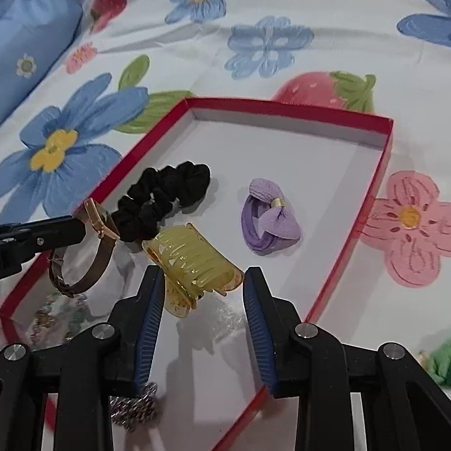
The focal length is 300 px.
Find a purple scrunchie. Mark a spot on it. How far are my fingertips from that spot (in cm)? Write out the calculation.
Where the fingertips would meet: pixel (203, 279), depth ≈ 12.9 cm
Purple scrunchie: pixel (264, 212), depth ≈ 19.5 cm
Ahead = object depth − fingertip depth = 19.5 − 12.9 = 6.6 cm
Right of the fingertips ≈ 4.0 cm
Down from the fingertips ≈ -2.6 cm
Total distance = √(ahead² + right² + down²) = √(6.6² + 4.0² + (-2.6)²) = 8.1 cm
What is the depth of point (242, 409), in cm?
12.7
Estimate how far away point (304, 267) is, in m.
0.169
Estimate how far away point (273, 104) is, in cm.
24.3
